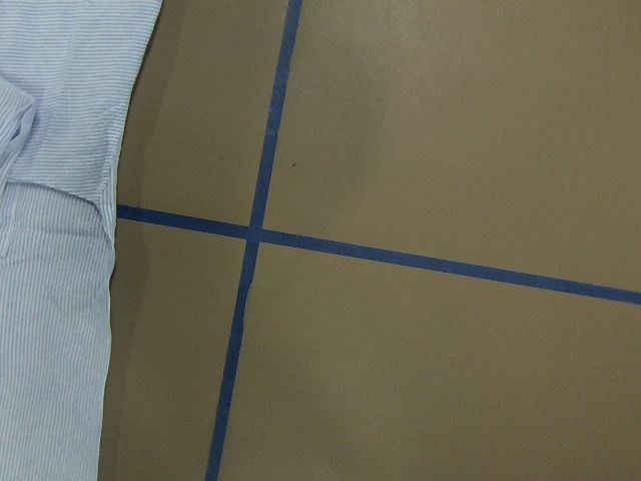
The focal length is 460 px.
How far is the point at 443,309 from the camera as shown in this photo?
0.365 meters

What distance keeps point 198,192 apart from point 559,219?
11.17 inches

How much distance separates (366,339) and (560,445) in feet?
0.601

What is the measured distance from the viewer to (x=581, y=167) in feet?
1.214

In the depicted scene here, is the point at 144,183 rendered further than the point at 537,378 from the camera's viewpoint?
No

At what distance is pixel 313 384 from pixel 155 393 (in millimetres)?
120

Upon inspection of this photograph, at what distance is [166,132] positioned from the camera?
1.131 feet

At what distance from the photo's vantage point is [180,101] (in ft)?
1.131

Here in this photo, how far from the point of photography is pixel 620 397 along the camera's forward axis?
378 mm

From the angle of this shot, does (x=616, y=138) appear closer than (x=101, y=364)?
No

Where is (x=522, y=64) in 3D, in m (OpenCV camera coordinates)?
(0.158, -0.137, 0.364)

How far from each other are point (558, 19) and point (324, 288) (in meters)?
0.281

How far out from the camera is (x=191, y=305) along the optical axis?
35.0 centimetres

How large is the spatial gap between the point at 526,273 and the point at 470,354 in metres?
0.079

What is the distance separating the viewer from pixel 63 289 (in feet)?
1.113

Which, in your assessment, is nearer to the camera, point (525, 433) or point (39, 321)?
point (39, 321)

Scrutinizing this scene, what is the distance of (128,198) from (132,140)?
43 mm

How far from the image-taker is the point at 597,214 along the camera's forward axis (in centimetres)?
37.2

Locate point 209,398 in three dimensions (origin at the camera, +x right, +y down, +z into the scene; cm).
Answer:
(-8.5, 12.1, 35.2)

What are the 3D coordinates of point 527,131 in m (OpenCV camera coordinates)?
(0.162, -0.085, 0.366)

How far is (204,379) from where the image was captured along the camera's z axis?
1.155 feet
